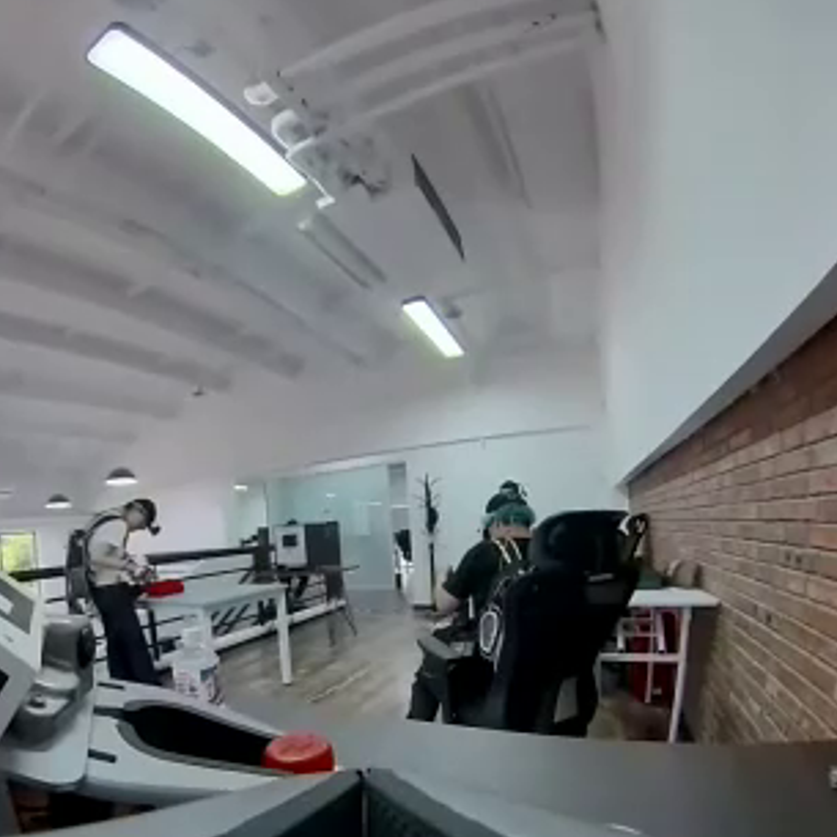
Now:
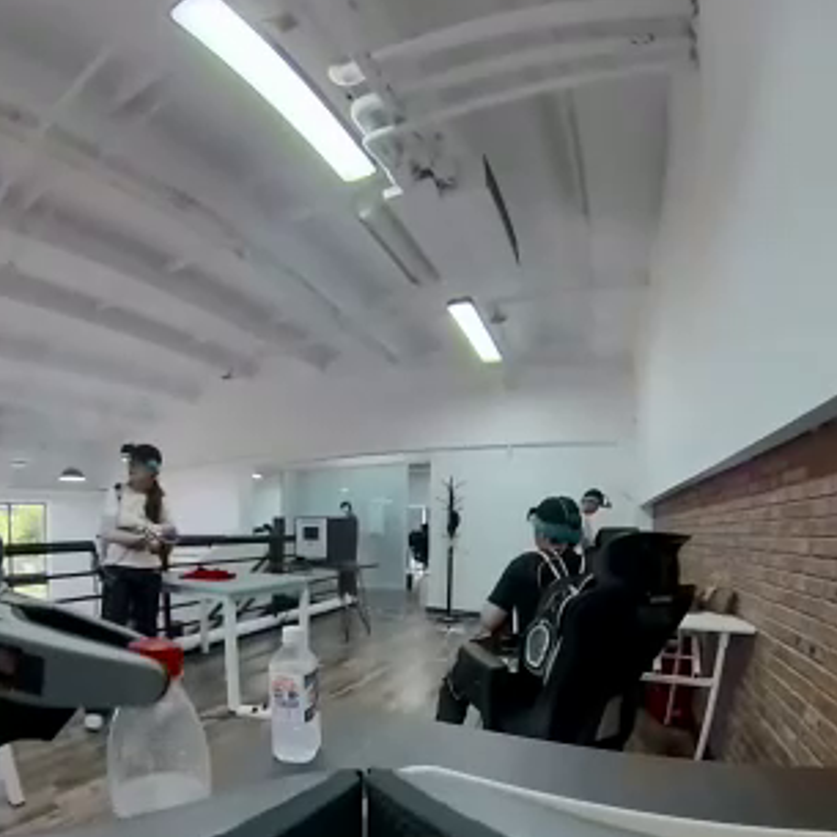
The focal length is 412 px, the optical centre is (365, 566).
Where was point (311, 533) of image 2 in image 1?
[289, 541]
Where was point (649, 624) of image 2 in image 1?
[597, 603]
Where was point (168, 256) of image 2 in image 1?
[128, 281]
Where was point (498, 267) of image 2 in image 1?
[443, 263]
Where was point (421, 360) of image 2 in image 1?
[387, 361]
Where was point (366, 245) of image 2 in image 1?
[312, 254]
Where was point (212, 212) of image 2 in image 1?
[163, 236]
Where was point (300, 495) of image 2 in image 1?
[285, 503]
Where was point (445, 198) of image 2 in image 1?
[377, 202]
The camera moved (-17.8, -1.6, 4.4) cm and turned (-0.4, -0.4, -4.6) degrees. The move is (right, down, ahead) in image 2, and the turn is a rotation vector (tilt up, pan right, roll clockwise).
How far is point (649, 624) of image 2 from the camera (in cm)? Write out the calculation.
Same point in image 1: (597, 603)
Lens distortion: too large to triangulate
Depth ≈ 107.9 cm
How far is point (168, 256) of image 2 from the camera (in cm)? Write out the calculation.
Same point in image 1: (128, 281)
Lens distortion: too large to triangulate
Depth ≈ 305.3 cm
